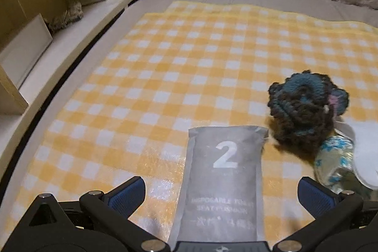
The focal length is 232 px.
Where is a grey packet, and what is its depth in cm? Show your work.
Pixel: (224, 184)
Opposite edges: (181, 184), (261, 187)
Size in the image = √((261 − 181)² + (187 − 184)²) = 80 px
Physical size ≈ 6.8 cm
Distance from the camera = focal length × physical size / size in the image = 232 × 6.8 / 80 = 19.7 cm
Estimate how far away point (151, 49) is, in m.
0.349
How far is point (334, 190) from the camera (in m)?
0.180
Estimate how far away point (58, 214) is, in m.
0.069
